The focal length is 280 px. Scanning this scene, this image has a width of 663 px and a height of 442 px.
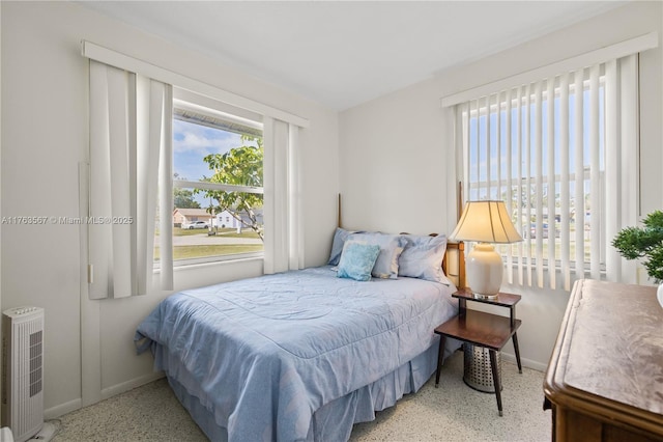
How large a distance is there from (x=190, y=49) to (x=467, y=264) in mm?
2776

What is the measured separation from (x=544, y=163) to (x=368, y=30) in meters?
1.66

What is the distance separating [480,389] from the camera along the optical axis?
195 centimetres

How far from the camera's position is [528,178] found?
220 centimetres

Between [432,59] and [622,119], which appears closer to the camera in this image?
[622,119]

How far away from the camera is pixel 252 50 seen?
2.33m

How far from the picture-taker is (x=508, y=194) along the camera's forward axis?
2301 mm

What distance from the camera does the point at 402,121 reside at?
3.00 meters

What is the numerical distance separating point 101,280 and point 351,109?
3.00 metres

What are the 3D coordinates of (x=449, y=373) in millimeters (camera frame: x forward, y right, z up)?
(2207, 921, -1189)

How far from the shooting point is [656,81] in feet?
5.78

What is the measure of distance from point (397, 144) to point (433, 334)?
1.93m

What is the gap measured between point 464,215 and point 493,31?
1.39 meters

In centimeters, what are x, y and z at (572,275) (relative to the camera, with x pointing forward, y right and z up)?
(206, 177, -40)

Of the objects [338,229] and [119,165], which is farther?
[338,229]

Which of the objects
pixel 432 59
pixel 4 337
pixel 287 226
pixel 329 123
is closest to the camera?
pixel 4 337

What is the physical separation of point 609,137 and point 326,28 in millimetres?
2093

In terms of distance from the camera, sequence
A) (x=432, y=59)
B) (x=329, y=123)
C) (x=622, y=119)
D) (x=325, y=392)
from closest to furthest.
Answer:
1. (x=325, y=392)
2. (x=622, y=119)
3. (x=432, y=59)
4. (x=329, y=123)

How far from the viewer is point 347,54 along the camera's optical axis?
7.89 ft

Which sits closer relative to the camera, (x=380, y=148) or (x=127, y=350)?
(x=127, y=350)

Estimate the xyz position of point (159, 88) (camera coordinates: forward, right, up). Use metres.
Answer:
(2.11, -1.29, 0.99)

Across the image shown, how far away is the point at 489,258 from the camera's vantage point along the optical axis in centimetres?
201

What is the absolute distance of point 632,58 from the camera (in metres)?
1.81
